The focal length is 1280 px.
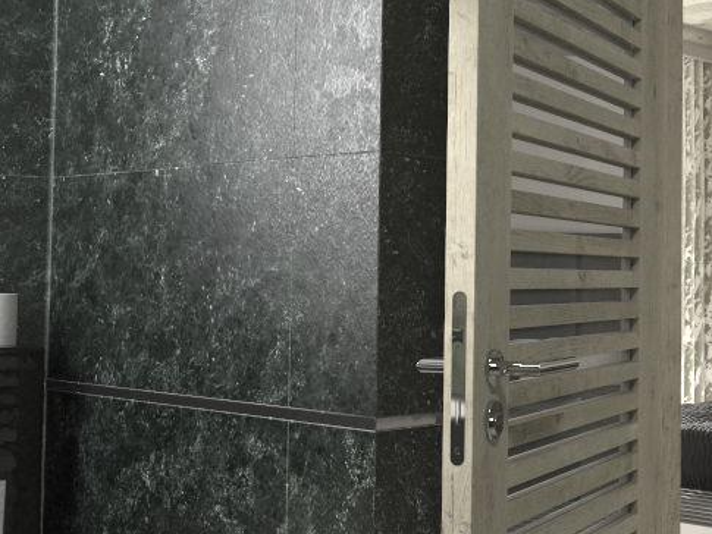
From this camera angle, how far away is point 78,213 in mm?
3598

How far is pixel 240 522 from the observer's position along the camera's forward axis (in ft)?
9.93

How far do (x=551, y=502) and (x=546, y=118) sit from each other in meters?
0.69

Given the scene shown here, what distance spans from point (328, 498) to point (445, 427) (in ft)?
2.73

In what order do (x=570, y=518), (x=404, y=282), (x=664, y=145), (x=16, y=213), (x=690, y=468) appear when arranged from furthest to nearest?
(x=690, y=468) → (x=16, y=213) → (x=664, y=145) → (x=404, y=282) → (x=570, y=518)

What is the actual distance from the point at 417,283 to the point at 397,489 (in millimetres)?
431

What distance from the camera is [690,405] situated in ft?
18.5

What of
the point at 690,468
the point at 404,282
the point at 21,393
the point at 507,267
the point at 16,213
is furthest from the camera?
the point at 690,468

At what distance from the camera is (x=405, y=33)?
272 centimetres

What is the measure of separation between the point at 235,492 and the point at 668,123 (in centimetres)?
132

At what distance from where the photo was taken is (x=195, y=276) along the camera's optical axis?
125 inches

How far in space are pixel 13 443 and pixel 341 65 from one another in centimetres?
134

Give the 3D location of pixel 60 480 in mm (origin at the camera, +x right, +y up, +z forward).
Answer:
(-767, -565, 3635)

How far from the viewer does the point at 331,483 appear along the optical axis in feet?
9.14

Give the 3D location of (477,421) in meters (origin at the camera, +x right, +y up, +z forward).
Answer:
(0.19, -0.24, 2.01)

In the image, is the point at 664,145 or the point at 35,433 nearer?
the point at 664,145

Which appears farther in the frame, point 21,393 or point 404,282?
point 21,393

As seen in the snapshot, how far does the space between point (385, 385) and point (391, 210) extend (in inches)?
14.3

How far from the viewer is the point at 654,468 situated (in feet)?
9.34

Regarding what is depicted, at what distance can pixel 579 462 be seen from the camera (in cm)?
247

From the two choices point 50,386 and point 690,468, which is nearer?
point 50,386

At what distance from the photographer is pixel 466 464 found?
78.7 inches

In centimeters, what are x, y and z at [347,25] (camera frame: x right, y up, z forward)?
(-2, 52, 277)
